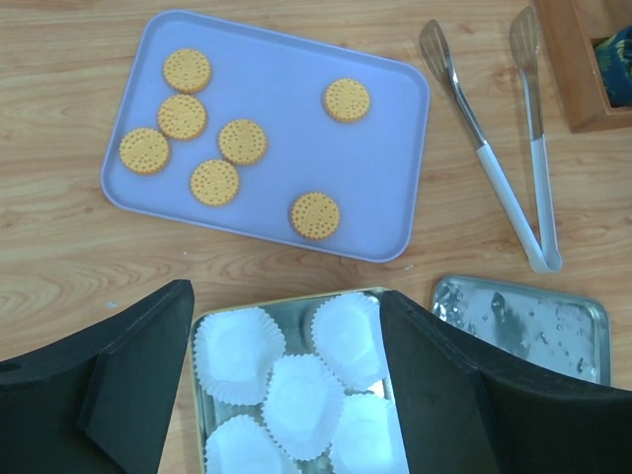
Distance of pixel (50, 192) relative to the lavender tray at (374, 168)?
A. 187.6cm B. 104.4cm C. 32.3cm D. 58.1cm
C
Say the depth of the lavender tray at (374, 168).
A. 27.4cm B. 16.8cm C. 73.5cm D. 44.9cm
D
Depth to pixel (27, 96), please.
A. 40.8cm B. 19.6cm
A
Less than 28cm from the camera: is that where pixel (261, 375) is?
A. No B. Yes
A
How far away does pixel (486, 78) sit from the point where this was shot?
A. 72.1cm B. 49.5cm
B
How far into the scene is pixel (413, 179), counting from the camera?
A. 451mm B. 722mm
A
